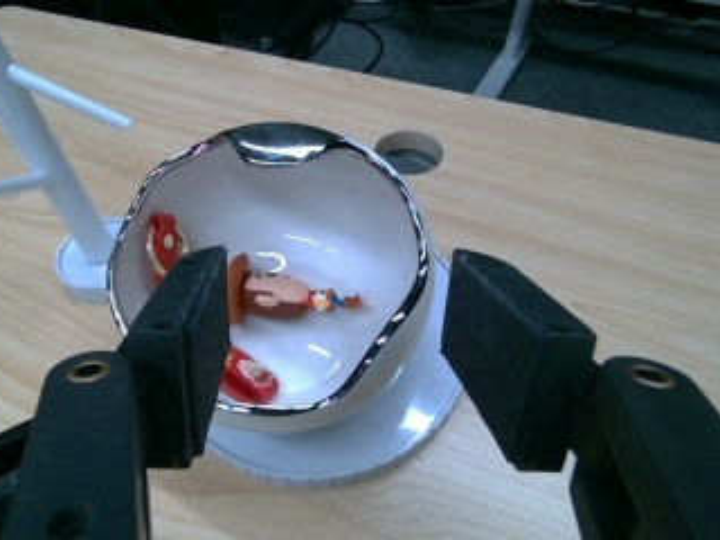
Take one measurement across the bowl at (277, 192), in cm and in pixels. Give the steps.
Real size ≈ 13.1 cm
Opposite edges: (166, 163), (392, 379)
Size in pixels = √((392 − 166)² + (379 − 163)²) = 313 px
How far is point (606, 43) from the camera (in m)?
1.534
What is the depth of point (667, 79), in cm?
140.0
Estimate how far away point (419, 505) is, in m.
0.218
